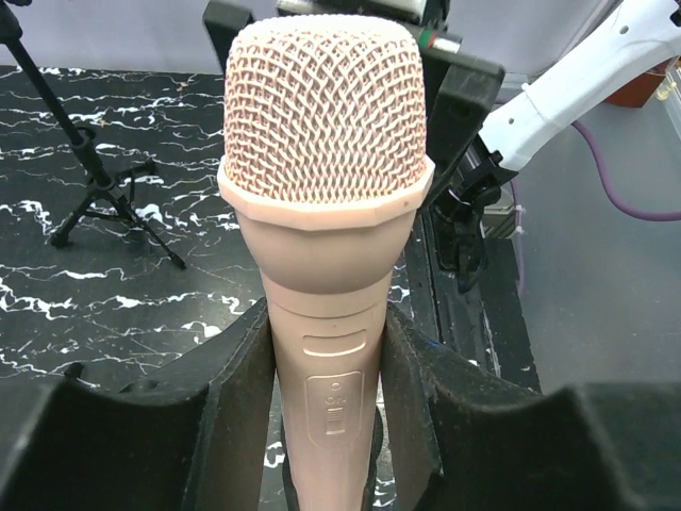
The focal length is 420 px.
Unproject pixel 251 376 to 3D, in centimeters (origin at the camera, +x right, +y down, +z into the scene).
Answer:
(-1.8, 2.6, 9.3)

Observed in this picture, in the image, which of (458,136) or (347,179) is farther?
(458,136)

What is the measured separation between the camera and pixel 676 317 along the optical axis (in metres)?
0.589

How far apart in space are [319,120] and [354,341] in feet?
0.195

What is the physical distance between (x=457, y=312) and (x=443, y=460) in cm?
52.0

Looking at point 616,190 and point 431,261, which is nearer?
point 431,261

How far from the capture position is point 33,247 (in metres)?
0.522

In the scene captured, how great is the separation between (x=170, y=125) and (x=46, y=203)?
0.663 feet

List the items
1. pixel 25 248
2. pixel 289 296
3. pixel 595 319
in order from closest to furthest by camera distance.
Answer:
pixel 289 296 < pixel 25 248 < pixel 595 319

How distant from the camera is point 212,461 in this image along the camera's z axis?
6.2 centimetres

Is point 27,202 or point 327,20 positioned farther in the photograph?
point 27,202

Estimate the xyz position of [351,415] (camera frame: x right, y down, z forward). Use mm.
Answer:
(6, 49, 129)

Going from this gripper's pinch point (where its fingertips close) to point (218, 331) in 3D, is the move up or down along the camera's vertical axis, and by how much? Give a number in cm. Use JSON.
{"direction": "down", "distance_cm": 7.0}

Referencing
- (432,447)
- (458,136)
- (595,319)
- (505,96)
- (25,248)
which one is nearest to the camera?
(432,447)

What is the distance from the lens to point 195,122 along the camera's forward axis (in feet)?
2.065

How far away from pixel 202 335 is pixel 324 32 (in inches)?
18.76

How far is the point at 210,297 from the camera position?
0.523 m

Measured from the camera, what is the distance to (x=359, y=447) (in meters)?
0.142

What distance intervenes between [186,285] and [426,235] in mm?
335

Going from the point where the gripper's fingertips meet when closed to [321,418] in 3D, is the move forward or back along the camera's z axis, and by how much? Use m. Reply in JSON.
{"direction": "back", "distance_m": 0.022}

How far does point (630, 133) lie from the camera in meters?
0.723

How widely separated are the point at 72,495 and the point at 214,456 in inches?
1.20

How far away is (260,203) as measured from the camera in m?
0.081

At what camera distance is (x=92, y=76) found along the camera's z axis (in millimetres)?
643

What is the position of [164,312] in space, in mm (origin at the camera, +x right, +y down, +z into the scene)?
(-206, 65, 509)

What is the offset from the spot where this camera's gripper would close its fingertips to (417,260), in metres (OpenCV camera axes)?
(0.121, -0.016, 0.435)

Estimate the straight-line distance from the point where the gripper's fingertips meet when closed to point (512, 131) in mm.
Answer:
402
